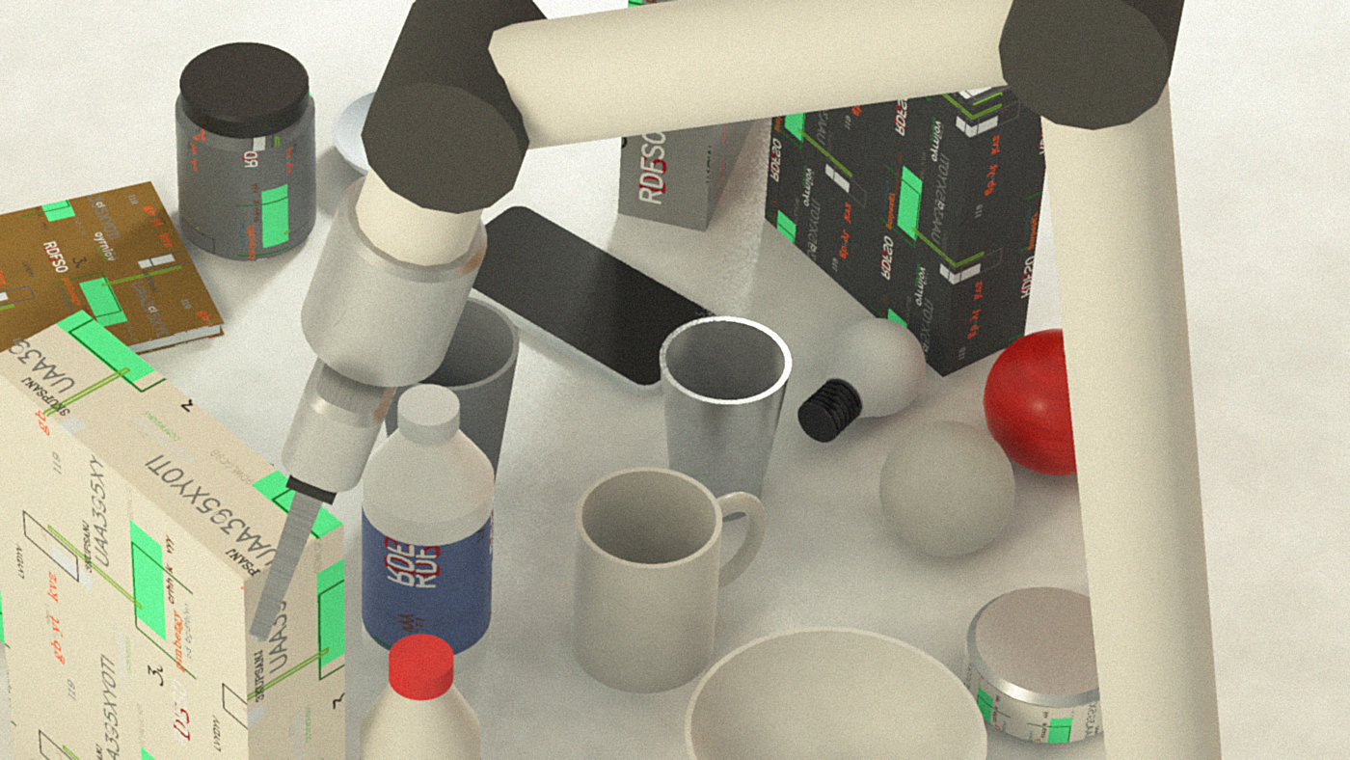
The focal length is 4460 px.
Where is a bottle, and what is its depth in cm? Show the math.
Pixel: (427, 532)
Opposite edges: (361, 528), (493, 531)
Size in the image = √((493 - 361)² + (531 - 528)²) = 132 px
True size ≈ 6.5 cm
Depth = focal length · true size / size in the image = 4460 · 6.5 / 132 = 219.6 cm
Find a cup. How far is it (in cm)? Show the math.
Pixel: (723, 402)
Opposite edges: (697, 480), (735, 317)
Size in the image = √((735 - 697)² + (480 - 317)²) = 167 px
True size ≈ 8.8 cm
Depth = focal length · true size / size in the image = 4460 · 8.8 / 167 = 235.0 cm
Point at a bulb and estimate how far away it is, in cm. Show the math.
Pixel: (864, 377)
Opposite edges: (842, 430), (898, 324)
Size in the image = √((898 - 842)² + (430 - 324)²) = 120 px
True size ≈ 6.7 cm
Depth = focal length · true size / size in the image = 4460 · 6.7 / 120 = 249.0 cm
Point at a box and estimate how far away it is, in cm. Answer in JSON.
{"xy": [919, 211], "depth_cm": 240.3}
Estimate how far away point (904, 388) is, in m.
2.393
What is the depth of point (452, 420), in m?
2.173
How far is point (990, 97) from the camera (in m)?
2.327
